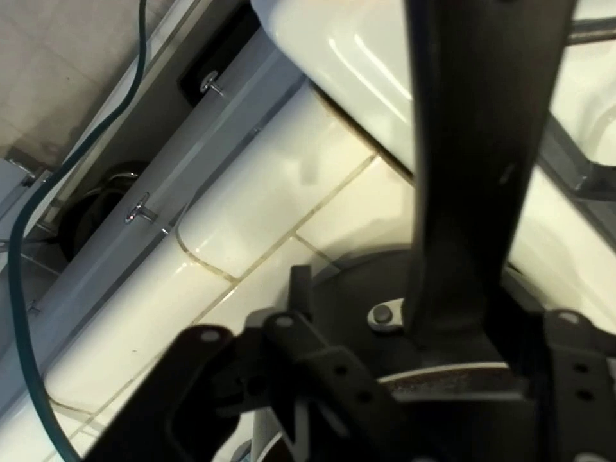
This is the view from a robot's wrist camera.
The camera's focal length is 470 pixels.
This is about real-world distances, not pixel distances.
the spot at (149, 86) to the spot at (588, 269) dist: 84.6 centimeters.
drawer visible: Yes.
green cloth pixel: Not in frame.
